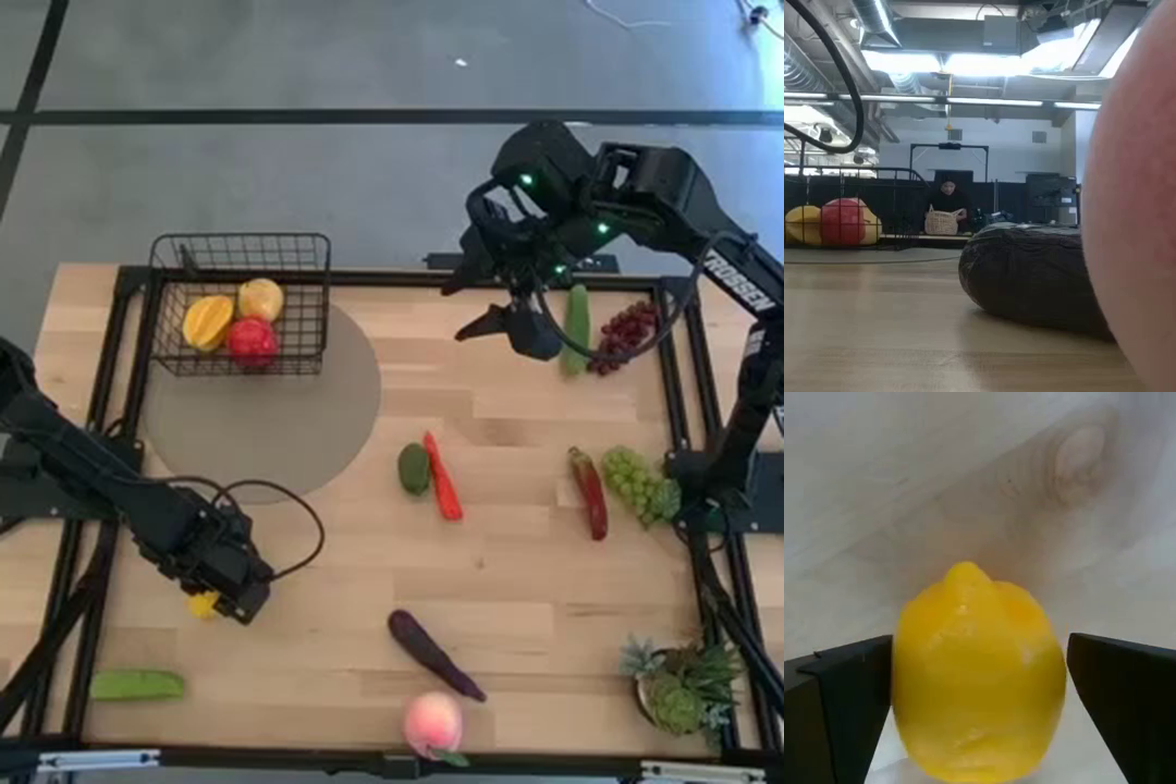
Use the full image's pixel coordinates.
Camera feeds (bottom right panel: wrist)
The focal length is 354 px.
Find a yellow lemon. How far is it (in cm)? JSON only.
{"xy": [978, 672], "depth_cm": 9.0}
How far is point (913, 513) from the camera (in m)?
0.105
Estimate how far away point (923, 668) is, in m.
0.093
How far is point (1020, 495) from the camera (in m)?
0.105
